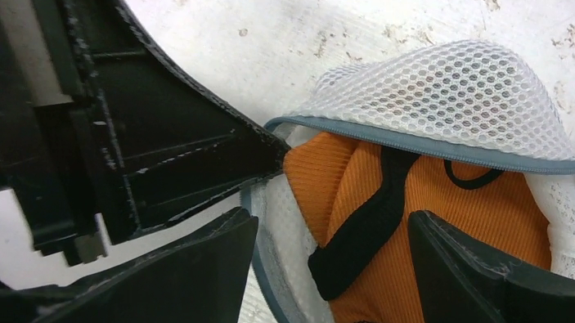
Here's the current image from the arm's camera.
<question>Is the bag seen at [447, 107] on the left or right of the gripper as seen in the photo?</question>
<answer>Right.</answer>
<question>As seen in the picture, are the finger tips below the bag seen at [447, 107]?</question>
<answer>Yes.</answer>
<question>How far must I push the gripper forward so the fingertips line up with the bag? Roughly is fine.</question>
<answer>1 in.</answer>
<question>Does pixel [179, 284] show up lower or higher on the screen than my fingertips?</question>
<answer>Lower.</answer>
